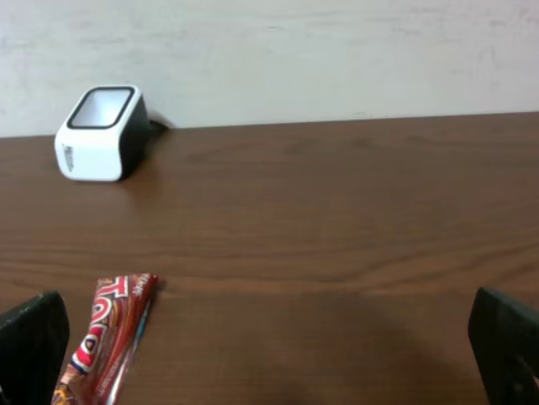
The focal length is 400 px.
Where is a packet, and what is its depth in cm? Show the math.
Location: (90, 380)
Endpoints: (88, 333), (134, 351)
Size in the image = sqrt((134 - 88)**2 + (351 - 333)**2) = 49 px
Real size ~ 3.4 cm
Depth = focal length * real size / size in the image = 400 * 3.4 / 49 = 27.8 cm
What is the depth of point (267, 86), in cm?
58.0
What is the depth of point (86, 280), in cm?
34.6
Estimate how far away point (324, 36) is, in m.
0.539
